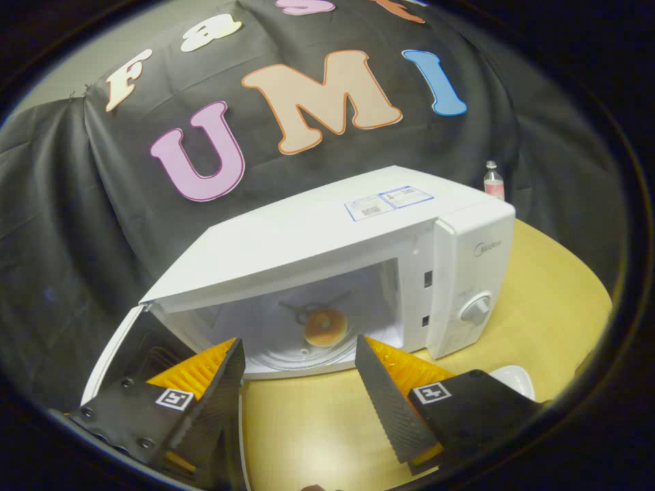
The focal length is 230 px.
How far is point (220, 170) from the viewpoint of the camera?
1.743 feet

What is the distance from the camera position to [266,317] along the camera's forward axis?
0.405 m

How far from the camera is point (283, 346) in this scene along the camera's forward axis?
1.090 feet

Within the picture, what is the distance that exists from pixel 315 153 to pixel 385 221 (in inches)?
16.90

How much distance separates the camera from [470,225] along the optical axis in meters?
0.161

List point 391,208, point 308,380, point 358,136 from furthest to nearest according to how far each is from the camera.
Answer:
point 358,136 > point 308,380 > point 391,208

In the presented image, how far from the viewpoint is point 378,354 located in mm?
112

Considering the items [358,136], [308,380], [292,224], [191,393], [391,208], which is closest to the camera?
[191,393]

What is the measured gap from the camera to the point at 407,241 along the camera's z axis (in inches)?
7.25

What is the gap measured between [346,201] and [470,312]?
0.225m

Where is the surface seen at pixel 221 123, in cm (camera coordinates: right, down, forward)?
(-27.2, -38.5, 45.9)

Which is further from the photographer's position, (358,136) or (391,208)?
(358,136)

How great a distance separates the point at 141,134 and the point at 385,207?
76.6 centimetres

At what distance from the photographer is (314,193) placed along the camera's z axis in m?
0.392

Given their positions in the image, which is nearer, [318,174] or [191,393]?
[191,393]

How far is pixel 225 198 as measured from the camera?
57.5 cm

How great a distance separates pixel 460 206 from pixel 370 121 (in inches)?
18.04

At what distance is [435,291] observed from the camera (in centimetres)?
21.3

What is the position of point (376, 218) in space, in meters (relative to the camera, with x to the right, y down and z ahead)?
(0.049, -0.030, 0.212)

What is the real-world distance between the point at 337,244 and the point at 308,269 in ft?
0.110

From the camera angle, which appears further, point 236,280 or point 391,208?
point 391,208

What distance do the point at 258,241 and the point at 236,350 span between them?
6.06 inches

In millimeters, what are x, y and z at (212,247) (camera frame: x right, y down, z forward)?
(-165, 2, 287)
